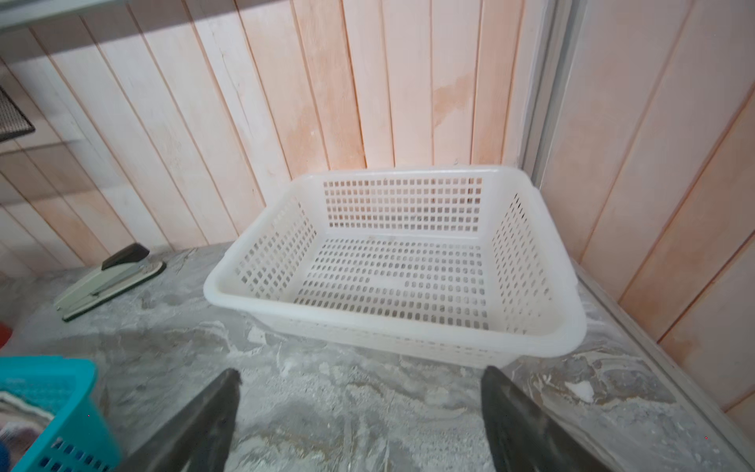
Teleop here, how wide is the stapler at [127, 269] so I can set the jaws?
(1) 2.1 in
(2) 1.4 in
1
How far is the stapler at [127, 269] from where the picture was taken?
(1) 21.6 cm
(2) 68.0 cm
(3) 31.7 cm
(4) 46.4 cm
4
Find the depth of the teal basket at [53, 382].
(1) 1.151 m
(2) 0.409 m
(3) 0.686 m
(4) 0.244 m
4
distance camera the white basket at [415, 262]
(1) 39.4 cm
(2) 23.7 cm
1
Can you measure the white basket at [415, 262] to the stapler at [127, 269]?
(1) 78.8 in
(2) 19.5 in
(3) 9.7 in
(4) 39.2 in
2
